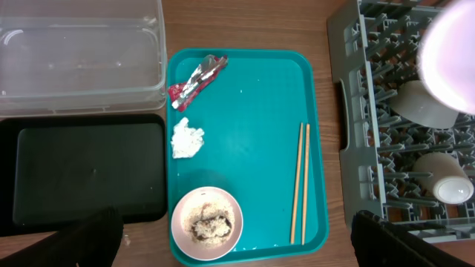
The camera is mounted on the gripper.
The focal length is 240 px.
Robot, how far are your fingertips from the teal plastic tray at (x=249, y=110)? I need it in meters. No need to be exact. Use a full sentence.
From the fingertips, the distance to the teal plastic tray at (x=249, y=110) comes to 0.41 m.
Robot, how far are your fingertips from the black tray at (x=83, y=165)? I need it in meters. No need to be exact. Use a full sentence.
From the fingertips, the distance to the black tray at (x=83, y=165) comes to 0.44 m.
Robot, how far are your fingertips from the bowl at (x=202, y=195)? I need it in meters. No need to be exact. Use a full sentence.
From the fingertips, the distance to the bowl at (x=202, y=195) comes to 0.35 m.
